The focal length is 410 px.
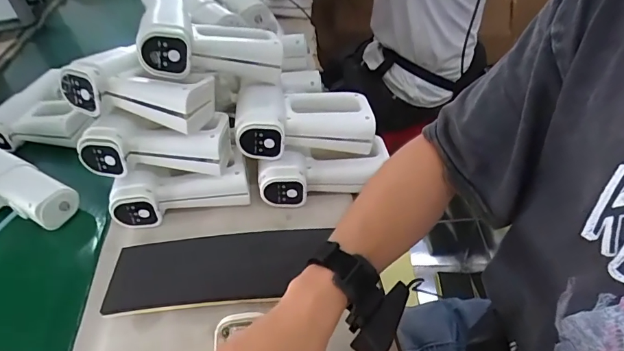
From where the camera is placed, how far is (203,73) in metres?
0.55

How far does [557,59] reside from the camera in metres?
0.29

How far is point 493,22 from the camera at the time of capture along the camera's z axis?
1.36 metres

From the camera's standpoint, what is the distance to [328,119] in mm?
554

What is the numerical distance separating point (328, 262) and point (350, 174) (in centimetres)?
23.5

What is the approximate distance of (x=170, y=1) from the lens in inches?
24.07

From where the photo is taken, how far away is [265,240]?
51.8 centimetres

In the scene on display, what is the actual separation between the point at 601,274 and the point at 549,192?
8.1cm

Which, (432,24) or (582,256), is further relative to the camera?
(432,24)

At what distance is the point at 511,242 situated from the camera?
1.430ft

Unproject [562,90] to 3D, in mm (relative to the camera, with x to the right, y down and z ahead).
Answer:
(178, -60, 295)

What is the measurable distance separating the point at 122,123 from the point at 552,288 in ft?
1.66

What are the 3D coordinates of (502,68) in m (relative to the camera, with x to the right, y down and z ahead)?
(0.159, -0.089, 0.347)

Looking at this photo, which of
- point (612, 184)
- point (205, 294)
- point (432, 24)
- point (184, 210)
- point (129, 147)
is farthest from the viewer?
point (432, 24)

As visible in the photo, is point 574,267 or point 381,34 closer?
point 574,267

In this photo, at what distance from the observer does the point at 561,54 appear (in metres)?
0.28

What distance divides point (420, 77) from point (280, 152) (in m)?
0.57

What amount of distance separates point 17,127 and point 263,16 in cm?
47.3

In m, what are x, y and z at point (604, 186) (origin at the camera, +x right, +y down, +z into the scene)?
(0.187, 0.007, 0.265)

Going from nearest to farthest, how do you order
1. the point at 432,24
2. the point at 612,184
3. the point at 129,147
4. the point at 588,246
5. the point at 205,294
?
the point at 612,184, the point at 588,246, the point at 205,294, the point at 129,147, the point at 432,24

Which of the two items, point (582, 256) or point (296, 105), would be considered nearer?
point (582, 256)

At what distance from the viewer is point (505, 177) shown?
0.37 m

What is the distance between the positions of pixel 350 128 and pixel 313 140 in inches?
2.02
